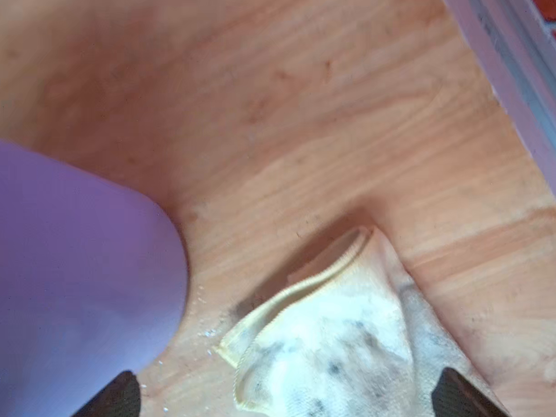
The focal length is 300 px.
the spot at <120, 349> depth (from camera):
18.8 cm
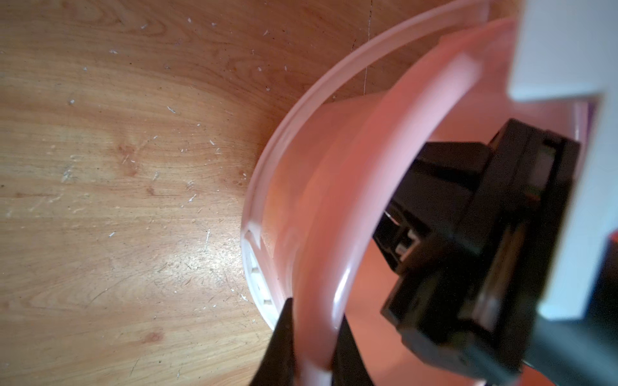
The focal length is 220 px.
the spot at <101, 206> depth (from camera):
17.9 cm
